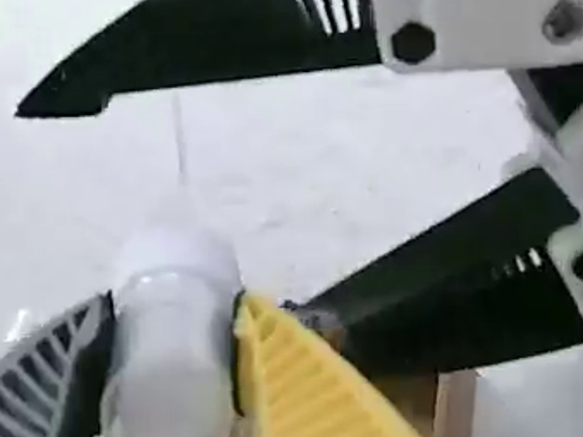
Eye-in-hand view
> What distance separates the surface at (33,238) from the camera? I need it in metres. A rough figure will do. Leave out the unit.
0.48
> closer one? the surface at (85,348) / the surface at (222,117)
surface at (85,348)
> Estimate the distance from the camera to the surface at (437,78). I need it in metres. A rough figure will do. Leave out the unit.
0.42
